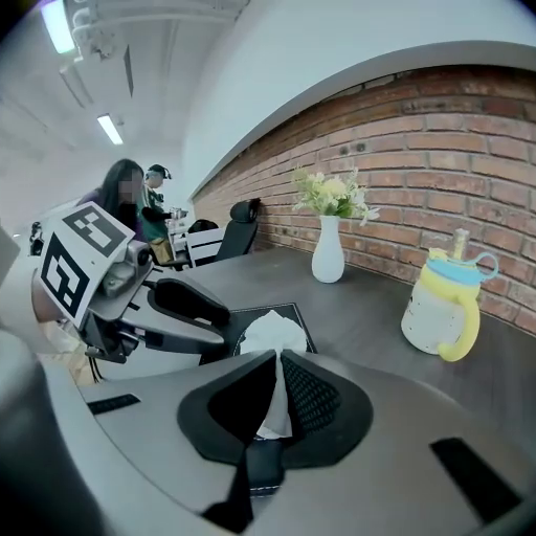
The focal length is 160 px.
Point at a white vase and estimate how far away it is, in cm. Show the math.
Pixel: (329, 255)
Opposite edges: (328, 216), (328, 282)
Apparent span = 282 - 216 = 66 px
Physical span ~ 19.8 cm
Depth = focal length * physical span / apparent span = 160 * 19.8 / 66 = 48.0 cm
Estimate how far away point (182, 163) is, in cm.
298.8
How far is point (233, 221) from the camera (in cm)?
119.8
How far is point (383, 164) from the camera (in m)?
0.408
